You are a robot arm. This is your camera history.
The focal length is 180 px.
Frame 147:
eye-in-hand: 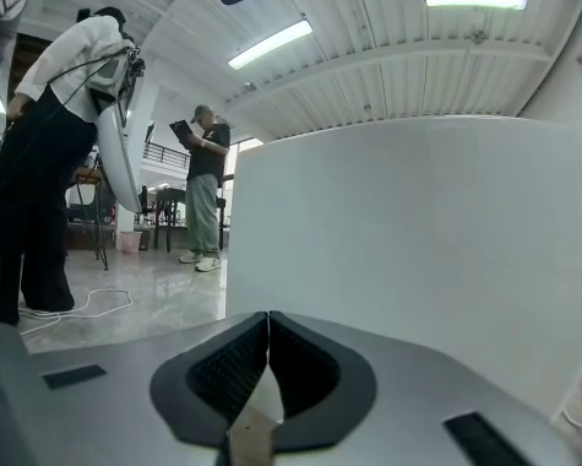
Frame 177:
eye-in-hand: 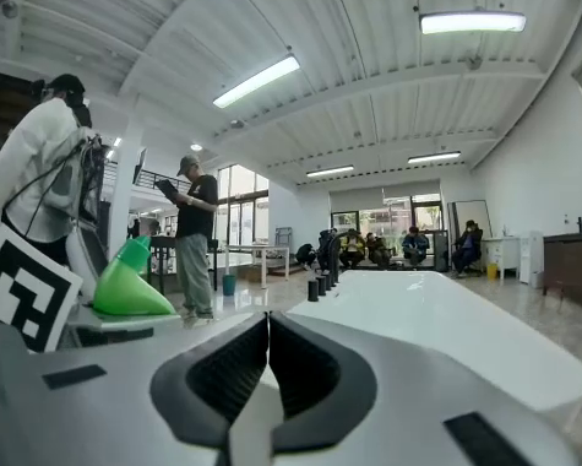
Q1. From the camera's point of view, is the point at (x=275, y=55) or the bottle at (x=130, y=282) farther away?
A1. The point at (x=275, y=55)

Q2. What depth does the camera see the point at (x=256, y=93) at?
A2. Approx. 2.301 m

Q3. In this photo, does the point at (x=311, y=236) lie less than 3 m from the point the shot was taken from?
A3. No

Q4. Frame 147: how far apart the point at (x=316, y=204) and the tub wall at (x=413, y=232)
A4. Approx. 0.144 m

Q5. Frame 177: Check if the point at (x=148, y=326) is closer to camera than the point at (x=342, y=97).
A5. Yes

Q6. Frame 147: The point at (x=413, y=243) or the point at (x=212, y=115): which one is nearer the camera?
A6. The point at (x=413, y=243)

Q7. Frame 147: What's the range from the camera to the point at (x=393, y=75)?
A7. Approx. 2.313 m

